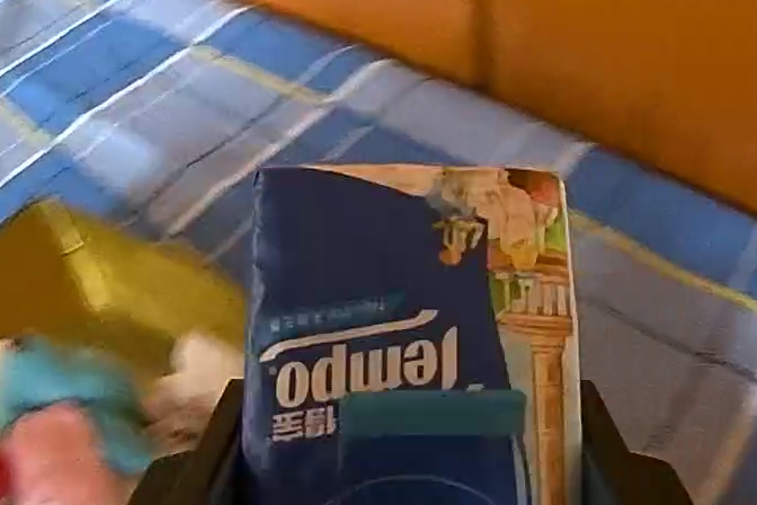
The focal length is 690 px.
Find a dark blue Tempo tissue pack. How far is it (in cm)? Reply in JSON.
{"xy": [413, 356], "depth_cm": 9.6}
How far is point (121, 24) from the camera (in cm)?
63.7
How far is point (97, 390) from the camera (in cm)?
28.5
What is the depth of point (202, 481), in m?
0.086
